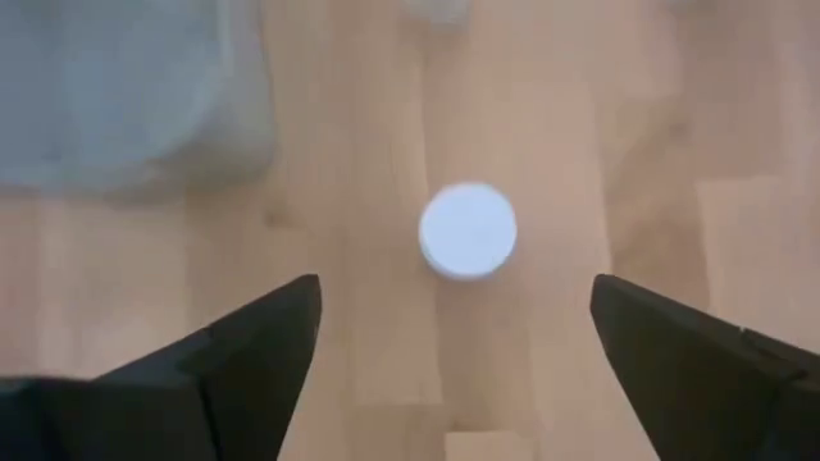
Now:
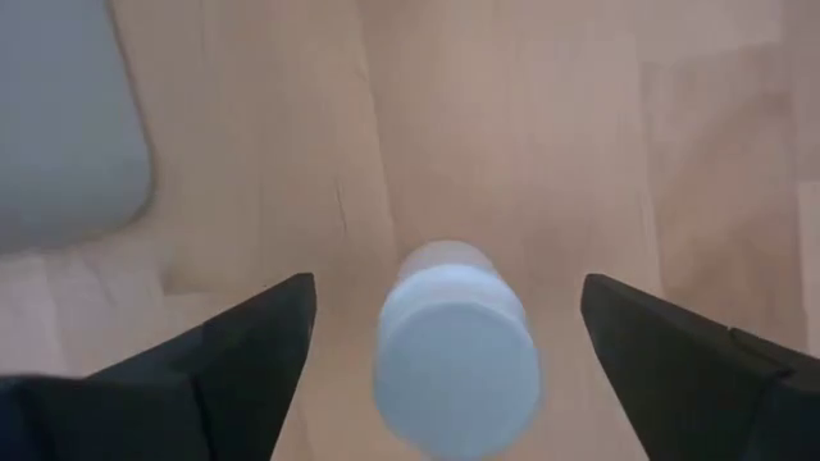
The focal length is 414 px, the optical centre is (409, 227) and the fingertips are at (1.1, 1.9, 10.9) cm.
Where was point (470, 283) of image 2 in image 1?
[485, 198]
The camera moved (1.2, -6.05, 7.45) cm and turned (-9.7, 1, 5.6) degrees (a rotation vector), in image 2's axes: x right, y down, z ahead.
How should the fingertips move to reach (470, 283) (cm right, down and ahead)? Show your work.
Match in image 1: (485, 198)
Lens distortion: small
With the camera's turn undone = (485, 198) rotated by (9.7, -1, -5.6) degrees = (473, 119)
Disparity in y = 119 - 283 = -164 px
Pixels from centre = 119 - 227 = -108 px
Depth = (focal length * move down - pixels from centre * move ahead) / disparity = (414 * (-6.05) - (-108) * 7.45) / (-164) = (-2504.7 - (-804.6)) / (-164) = -1700.1 / (-164) = 10.4 cm
Right of the camera = (x - centre x) * depth / focal length = (470 - 409) * 10.4 / 414 = 1.5 cm
Down from the camera = (y - centre y) * depth / focal length = (283 - 227) * 10.4 / 414 = 1.4 cm
Offset = (right, down, depth) - fingertips = (1.5, 1.4, 10.4) - (1.1, 1.9, 10.9) = (0.4, -0.5, -0.5) cm
Between the fingers? yes
